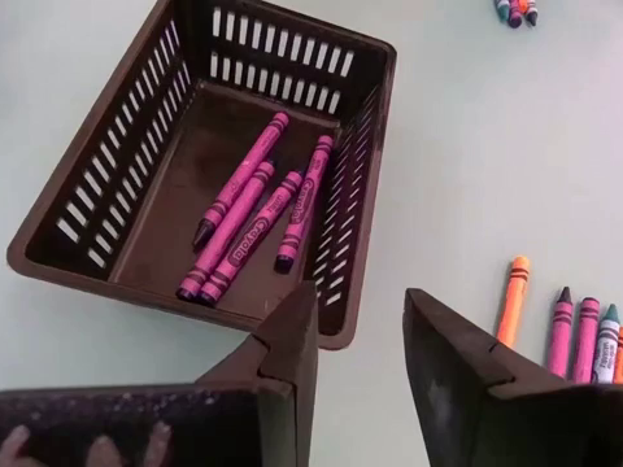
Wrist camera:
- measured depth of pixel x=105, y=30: 245 mm
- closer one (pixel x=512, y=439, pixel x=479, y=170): Pixel x=512, y=439
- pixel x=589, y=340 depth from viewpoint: 211 mm
